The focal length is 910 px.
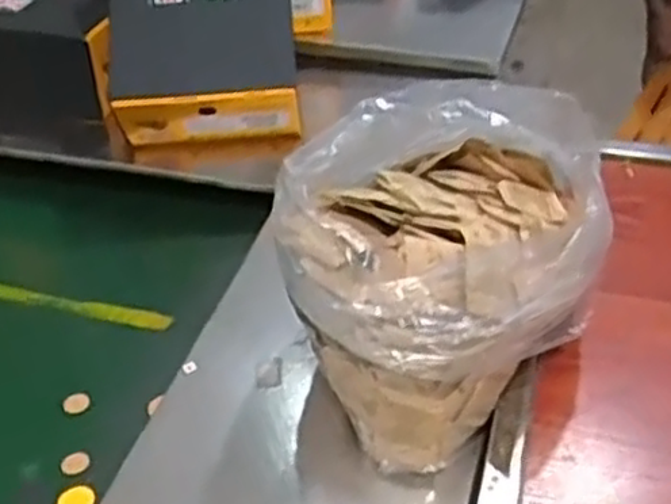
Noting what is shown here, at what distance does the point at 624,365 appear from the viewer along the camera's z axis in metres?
0.73

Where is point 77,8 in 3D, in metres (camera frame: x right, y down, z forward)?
(-0.305, -0.288, 1.083)

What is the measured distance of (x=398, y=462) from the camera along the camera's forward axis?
687mm

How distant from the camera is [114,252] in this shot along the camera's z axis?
116.5cm

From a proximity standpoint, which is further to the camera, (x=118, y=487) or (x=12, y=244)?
(x=12, y=244)

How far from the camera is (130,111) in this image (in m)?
1.03

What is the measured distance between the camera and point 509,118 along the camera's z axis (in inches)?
30.71

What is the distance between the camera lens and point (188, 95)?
101.7 centimetres

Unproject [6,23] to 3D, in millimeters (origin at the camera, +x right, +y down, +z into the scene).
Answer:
(-396, -274, 1101)

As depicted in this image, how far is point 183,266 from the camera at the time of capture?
112.5cm

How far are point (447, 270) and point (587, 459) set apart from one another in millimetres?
186

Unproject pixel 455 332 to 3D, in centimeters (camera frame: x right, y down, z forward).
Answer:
(8.3, 5.6, 62.5)

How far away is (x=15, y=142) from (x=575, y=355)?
0.75 meters

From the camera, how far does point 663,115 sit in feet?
4.51

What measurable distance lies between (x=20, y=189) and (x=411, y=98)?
2.153 feet

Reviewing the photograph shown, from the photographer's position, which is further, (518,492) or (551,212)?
(551,212)

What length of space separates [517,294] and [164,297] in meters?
0.60

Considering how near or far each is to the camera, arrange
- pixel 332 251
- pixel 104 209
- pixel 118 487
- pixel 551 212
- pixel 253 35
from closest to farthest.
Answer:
pixel 332 251 → pixel 118 487 → pixel 551 212 → pixel 253 35 → pixel 104 209

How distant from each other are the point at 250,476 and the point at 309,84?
0.67 meters

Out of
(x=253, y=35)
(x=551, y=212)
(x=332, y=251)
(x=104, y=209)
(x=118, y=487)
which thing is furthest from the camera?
(x=104, y=209)

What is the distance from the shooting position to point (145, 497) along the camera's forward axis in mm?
698

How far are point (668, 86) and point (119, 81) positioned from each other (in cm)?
85.3

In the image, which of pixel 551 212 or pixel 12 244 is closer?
pixel 551 212
